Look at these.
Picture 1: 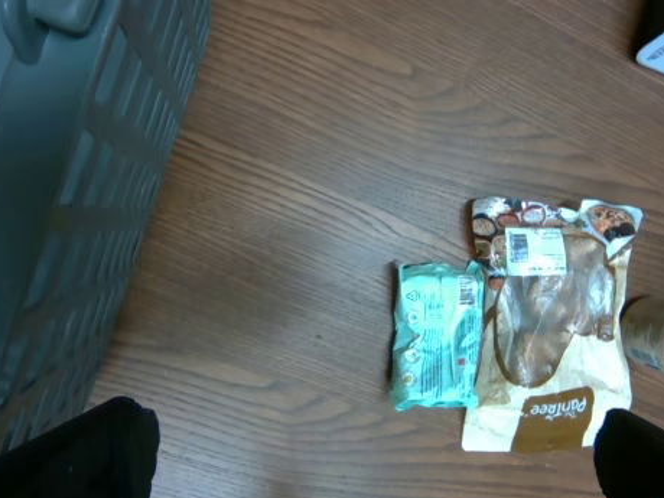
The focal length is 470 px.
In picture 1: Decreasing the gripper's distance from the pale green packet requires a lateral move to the right.
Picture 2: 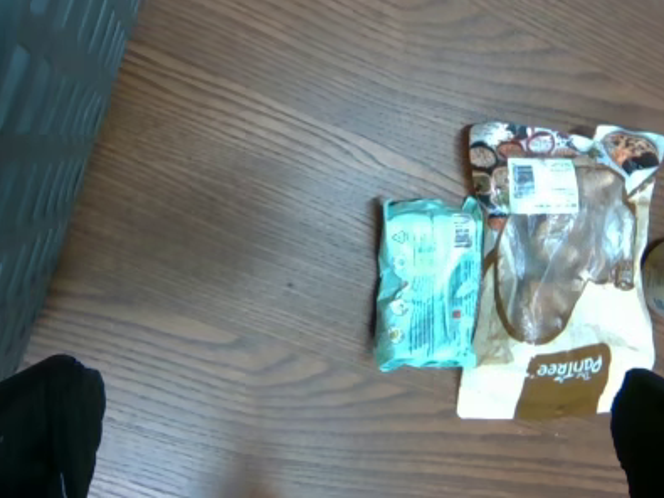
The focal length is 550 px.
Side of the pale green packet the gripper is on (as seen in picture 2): left
